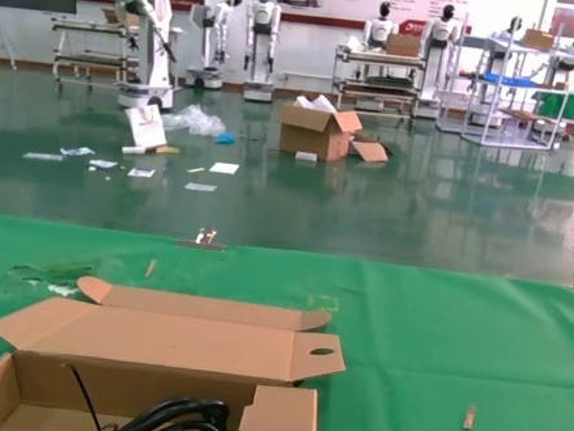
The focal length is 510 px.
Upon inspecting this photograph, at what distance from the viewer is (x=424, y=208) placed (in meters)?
3.483

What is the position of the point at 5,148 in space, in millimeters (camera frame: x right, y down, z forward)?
(-1940, -457, 3579)

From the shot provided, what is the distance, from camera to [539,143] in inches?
208.33

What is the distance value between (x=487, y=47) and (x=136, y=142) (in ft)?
12.379

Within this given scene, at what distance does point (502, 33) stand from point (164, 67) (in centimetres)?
342.8

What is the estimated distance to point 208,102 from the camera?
5680mm

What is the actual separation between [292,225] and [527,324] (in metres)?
2.322

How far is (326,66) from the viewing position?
235.14 inches

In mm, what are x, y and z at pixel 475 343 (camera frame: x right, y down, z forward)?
(223, 152, 594)

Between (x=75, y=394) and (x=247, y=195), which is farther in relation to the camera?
(x=247, y=195)

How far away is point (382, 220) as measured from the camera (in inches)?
125.50

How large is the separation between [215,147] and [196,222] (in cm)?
148.8

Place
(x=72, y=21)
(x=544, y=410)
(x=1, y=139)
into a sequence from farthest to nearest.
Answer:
(x=72, y=21) → (x=1, y=139) → (x=544, y=410)

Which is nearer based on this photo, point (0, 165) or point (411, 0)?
point (0, 165)

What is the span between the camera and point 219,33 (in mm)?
5915

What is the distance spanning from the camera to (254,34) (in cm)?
577.0

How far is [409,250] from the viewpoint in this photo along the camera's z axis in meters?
2.828

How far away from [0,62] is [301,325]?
677.1 cm

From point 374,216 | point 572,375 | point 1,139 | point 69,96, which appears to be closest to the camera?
point 572,375

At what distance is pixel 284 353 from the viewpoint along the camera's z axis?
0.490 m

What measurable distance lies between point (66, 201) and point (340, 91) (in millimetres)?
3625

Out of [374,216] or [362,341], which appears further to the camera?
[374,216]

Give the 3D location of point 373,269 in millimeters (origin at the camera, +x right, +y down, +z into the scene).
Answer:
(129, 81, 762)
